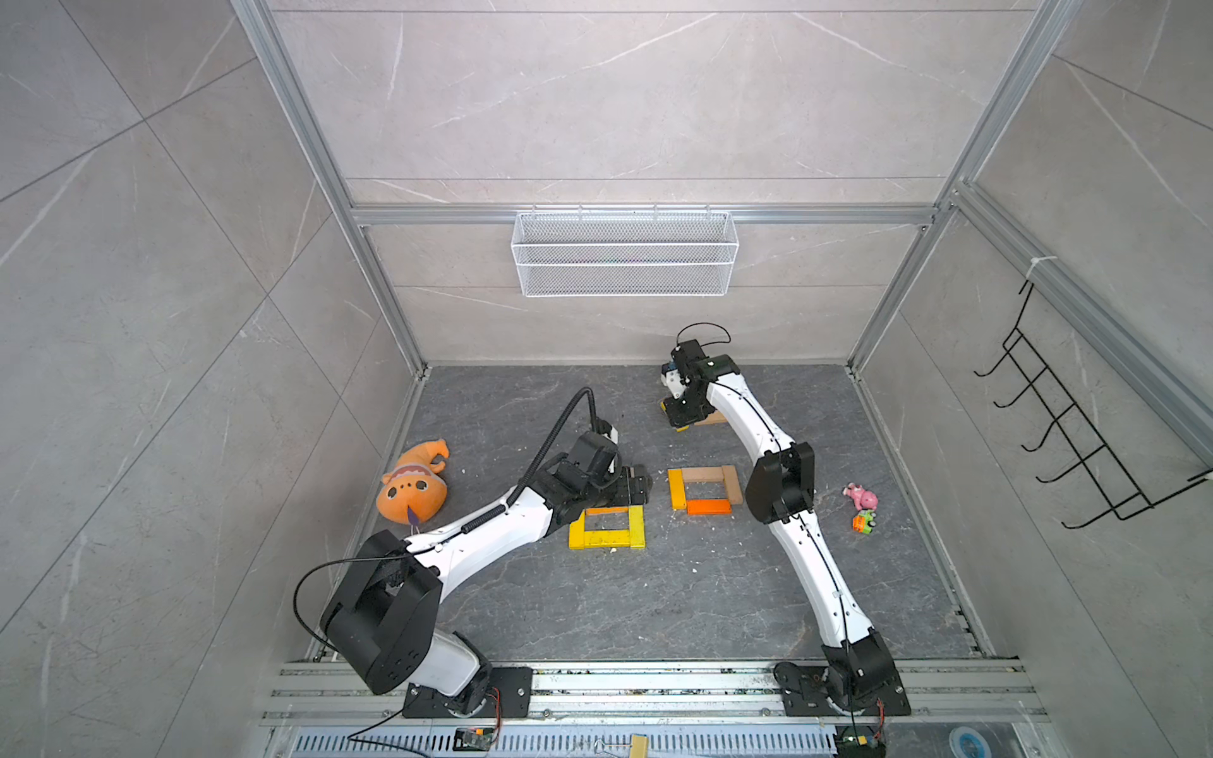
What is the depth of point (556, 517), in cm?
60.9
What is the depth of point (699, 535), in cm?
92.2
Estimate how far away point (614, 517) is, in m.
0.951
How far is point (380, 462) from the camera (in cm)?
110.0
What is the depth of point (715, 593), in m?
0.857
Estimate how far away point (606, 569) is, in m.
0.886
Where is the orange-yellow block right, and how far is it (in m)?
(678, 490), 0.984 m
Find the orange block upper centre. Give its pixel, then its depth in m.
(705, 506), 0.966 m
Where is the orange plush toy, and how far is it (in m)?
(414, 494), 0.884 m
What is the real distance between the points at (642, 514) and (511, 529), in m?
0.449
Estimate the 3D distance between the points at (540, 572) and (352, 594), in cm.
46.7
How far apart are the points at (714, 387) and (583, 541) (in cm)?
39.3
